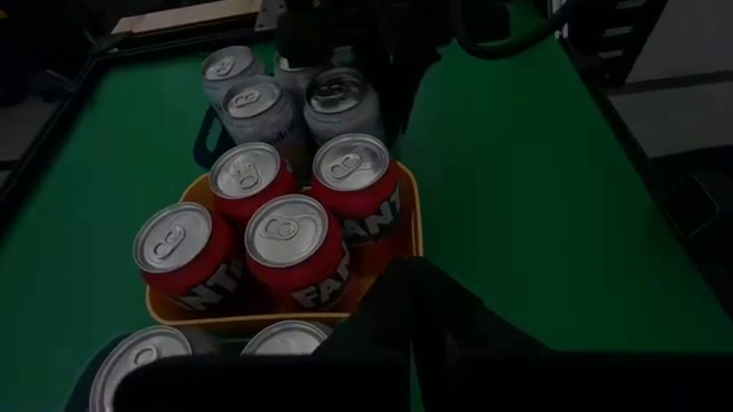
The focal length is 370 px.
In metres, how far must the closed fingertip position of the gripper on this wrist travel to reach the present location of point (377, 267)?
0.196

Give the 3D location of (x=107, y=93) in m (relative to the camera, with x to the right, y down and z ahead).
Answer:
(-0.427, -0.190, 0.598)

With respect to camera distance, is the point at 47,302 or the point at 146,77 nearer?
the point at 47,302

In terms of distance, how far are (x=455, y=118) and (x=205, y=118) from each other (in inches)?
13.48

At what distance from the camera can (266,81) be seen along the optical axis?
32.9 centimetres

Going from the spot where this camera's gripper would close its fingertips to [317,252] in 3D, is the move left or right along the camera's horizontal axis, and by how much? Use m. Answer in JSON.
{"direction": "left", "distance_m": 0.042}

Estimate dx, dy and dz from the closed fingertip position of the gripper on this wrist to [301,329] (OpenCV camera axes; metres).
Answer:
(-0.048, 0.048, 0.100)

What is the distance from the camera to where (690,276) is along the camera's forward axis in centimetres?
30.9

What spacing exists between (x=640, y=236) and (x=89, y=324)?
0.530m

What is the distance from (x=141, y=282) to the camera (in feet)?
1.246

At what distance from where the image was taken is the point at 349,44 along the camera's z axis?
0.291m

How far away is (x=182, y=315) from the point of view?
266 mm

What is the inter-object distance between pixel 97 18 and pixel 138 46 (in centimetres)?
217.9

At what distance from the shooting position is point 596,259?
0.329 m

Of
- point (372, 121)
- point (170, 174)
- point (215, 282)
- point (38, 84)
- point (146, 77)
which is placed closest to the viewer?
point (215, 282)

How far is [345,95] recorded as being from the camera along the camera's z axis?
0.299 metres

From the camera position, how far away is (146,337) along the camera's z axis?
22.1 centimetres

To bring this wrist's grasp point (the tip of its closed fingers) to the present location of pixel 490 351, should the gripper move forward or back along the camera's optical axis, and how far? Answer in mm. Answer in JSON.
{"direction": "back", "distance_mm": 55}

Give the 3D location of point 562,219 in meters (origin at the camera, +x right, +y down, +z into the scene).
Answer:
(0.187, 0.009, 0.357)

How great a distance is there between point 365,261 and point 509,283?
0.132 meters

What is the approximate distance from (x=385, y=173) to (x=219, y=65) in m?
0.221

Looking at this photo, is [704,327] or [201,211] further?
[704,327]

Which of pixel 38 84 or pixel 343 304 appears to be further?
pixel 38 84

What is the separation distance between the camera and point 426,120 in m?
0.460

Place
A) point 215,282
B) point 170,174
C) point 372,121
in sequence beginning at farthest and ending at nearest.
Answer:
point 170,174, point 372,121, point 215,282

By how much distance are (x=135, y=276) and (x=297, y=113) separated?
0.799ft

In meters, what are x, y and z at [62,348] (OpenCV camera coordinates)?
(-0.291, 0.131, 0.348)
